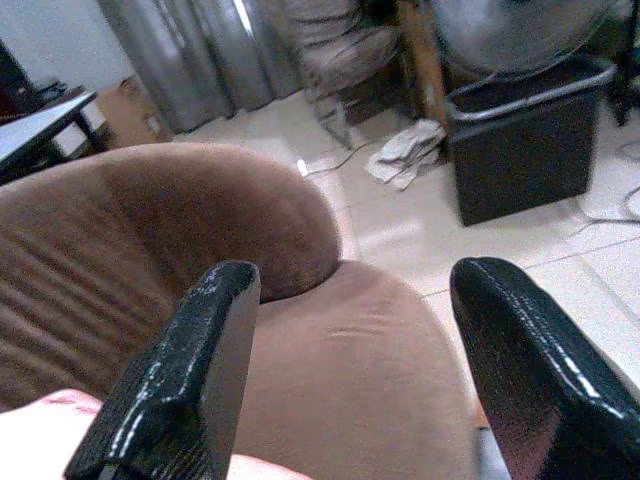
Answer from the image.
Between the spot at column 127, row 344 and the brown seat cushion located at column 350, row 381, the one that comes first in depth is the brown seat cushion located at column 350, row 381.
The camera depth at the spot at column 397, row 413 is 50 centimeters.
Between the spot at column 431, row 340 and the spot at column 414, row 190, the one closer to the camera is the spot at column 431, row 340.
The picture puts the spot at column 460, row 175 at a depth of 113 centimeters.
Seen from the camera, of the spot at column 489, row 18 and the spot at column 258, row 238 the further one is the spot at column 489, row 18.
